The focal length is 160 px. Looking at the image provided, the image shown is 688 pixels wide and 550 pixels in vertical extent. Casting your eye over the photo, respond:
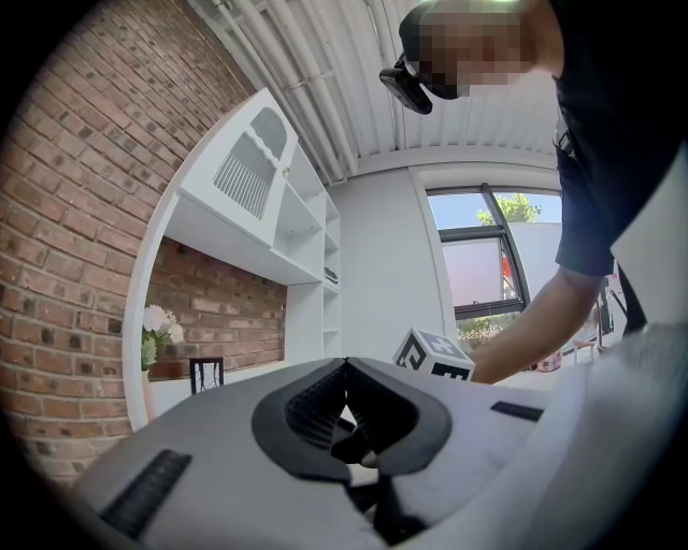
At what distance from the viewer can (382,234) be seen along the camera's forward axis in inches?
61.41

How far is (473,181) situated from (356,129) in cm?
165.2

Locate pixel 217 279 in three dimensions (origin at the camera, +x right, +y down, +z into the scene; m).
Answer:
(-0.536, 0.022, 0.583)

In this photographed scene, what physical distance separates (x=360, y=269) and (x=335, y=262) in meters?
0.39

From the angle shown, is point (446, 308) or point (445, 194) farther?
point (445, 194)

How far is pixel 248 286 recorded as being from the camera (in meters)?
0.75

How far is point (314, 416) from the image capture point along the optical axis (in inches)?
2.70

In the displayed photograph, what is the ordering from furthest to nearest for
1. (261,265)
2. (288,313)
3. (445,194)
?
(445,194), (288,313), (261,265)

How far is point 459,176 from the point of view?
163.8cm

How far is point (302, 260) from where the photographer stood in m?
0.93

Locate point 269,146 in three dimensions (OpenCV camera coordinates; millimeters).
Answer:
(-282, -481, 481)

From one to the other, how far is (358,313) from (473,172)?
223.8 cm

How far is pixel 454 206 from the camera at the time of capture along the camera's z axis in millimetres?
1751

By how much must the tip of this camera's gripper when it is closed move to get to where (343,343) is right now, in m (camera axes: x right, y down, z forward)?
(-0.019, 0.551, 1.250)

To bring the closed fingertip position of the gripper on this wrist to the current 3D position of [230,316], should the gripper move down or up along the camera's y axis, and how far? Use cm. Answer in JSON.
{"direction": "down", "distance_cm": 13.3}

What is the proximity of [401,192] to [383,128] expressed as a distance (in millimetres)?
796

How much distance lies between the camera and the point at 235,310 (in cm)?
65.6

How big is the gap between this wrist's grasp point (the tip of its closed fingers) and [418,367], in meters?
0.09

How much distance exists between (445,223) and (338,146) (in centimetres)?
155.5

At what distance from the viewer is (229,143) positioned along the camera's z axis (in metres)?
0.31

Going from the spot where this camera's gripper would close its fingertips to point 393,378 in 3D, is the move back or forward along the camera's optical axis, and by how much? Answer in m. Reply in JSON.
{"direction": "back", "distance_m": 0.035}

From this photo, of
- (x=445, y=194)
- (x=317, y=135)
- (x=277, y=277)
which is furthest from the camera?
(x=445, y=194)

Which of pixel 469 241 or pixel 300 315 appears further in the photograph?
pixel 469 241

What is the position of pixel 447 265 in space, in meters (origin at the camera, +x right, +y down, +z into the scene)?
(1.162, -0.099, 1.652)

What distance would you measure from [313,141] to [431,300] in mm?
1825

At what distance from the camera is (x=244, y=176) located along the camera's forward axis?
0.39 meters

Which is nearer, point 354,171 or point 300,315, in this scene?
point 300,315
